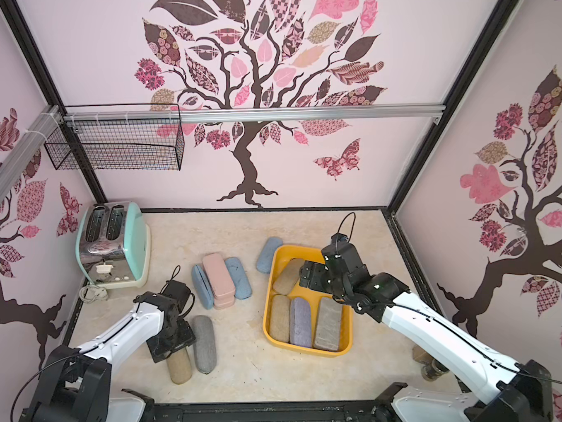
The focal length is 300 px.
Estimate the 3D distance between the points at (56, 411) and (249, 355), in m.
0.535
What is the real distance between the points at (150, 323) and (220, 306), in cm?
38.8
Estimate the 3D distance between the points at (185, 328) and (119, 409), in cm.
26.1
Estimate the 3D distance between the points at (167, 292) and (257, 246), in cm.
47.6
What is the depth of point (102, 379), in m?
0.429
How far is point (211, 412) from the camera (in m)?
0.781
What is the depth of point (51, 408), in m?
0.427
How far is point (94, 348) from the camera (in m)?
0.466
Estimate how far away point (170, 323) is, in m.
0.656
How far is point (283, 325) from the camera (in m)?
0.888
